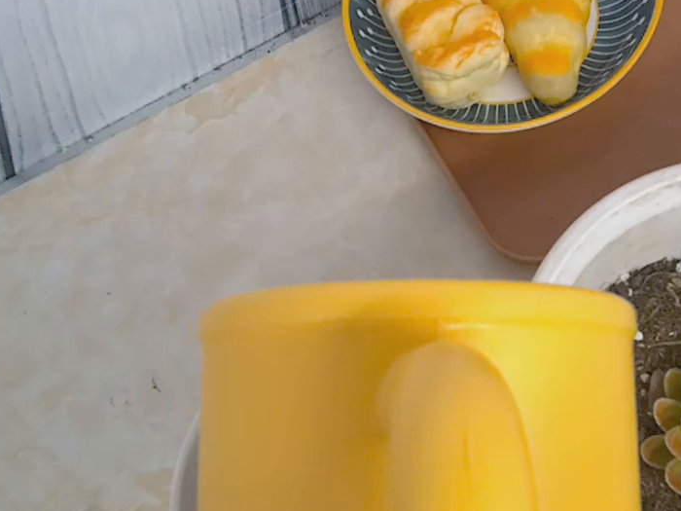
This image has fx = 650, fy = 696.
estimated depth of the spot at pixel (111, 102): 19 in
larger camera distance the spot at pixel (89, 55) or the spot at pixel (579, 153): the spot at pixel (89, 55)
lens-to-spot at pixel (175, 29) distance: 18 in
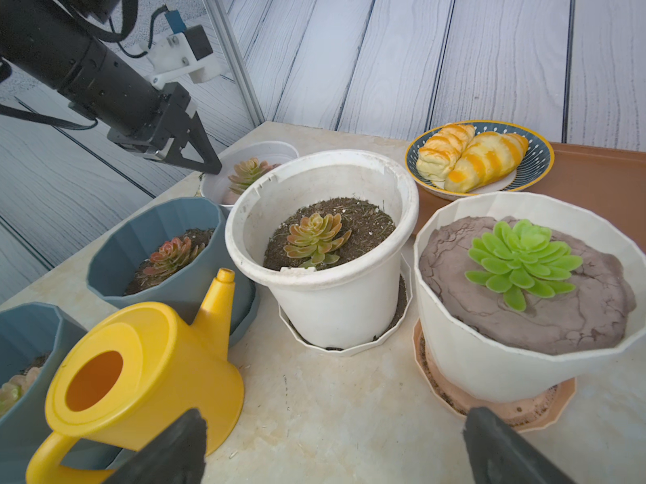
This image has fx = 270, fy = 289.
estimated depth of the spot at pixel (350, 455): 9 in
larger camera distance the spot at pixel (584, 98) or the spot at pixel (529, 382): the spot at pixel (584, 98)
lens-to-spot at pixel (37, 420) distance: 8 in
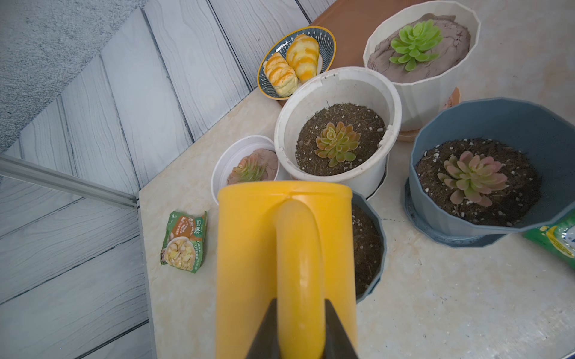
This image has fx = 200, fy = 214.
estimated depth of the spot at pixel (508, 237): 11 in
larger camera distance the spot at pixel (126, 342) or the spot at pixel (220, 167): the spot at pixel (126, 342)
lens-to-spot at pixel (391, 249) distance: 12 in
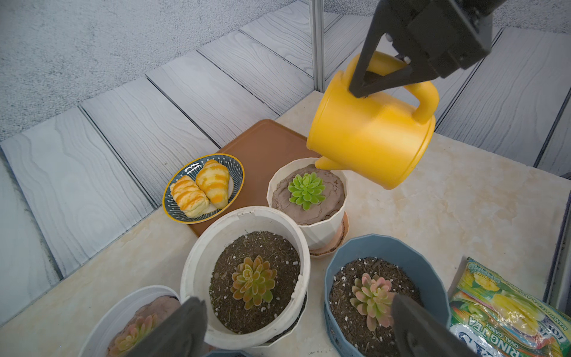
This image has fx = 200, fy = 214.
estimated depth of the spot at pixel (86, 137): 15 in
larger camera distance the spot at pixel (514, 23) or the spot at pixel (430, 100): the spot at pixel (514, 23)
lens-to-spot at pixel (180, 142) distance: 20 in
